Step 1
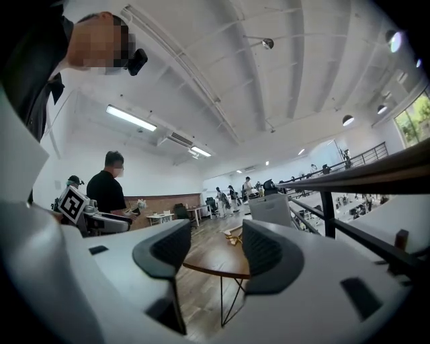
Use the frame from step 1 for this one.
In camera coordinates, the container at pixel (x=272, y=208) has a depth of fifty-two centimetres.
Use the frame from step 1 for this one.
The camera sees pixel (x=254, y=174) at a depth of five hundred fifty-one centimetres.
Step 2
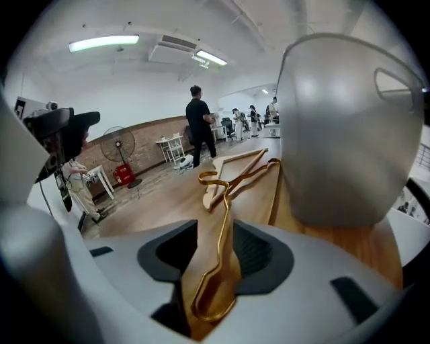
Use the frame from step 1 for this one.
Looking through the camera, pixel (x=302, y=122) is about three hundred forty-four centimetres away.
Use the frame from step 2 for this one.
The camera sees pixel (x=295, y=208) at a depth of fourteen centimetres.
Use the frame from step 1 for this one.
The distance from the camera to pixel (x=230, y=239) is sixty-one centimetres.
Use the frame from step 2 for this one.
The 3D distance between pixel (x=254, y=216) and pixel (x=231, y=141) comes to four hundred fifty-seven centimetres.
